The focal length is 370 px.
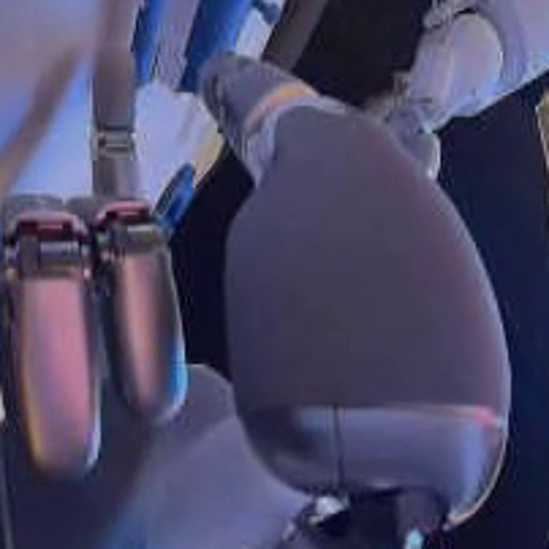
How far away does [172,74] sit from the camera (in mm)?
154

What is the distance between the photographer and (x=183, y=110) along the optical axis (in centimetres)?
24.0

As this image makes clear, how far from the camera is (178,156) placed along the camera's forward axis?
30.0 cm

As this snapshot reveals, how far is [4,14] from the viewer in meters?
0.07

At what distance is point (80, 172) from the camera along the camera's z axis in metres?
0.16

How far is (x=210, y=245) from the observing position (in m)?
0.58

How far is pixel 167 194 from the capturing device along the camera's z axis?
0.33 meters

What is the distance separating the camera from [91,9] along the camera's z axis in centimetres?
9.7

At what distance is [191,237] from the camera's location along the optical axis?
1.869 feet
